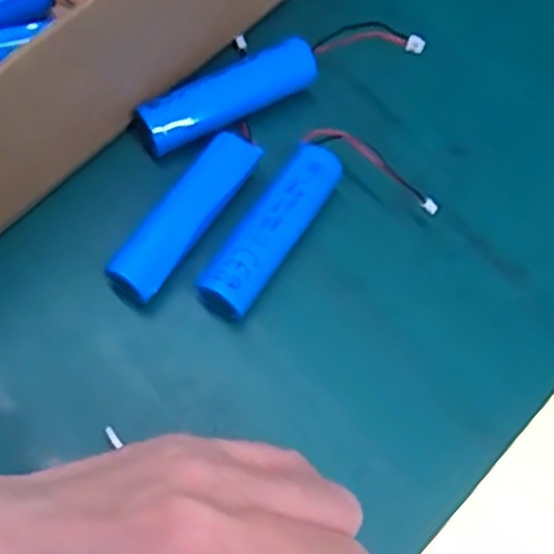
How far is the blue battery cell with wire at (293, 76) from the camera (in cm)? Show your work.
Endpoints: (144, 143), (416, 34)
Actual size ≈ 10.8 cm
Size in pixels = √((416 − 144)² + (143 − 34)²) = 293 px
Focal length ≈ 740 px
Distance from the camera = focal length × actual size / size in pixels = 740 × 10.8 / 293 = 27.3 cm
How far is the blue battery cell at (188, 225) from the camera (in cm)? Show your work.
Endpoints: (243, 139), (119, 294)
Actual size ≈ 7.0 cm
Size in pixels = √((243 − 119)² + (294 − 139)²) = 198 px
Distance from the camera = focal length × actual size / size in pixels = 740 × 7.0 / 198 = 26.2 cm
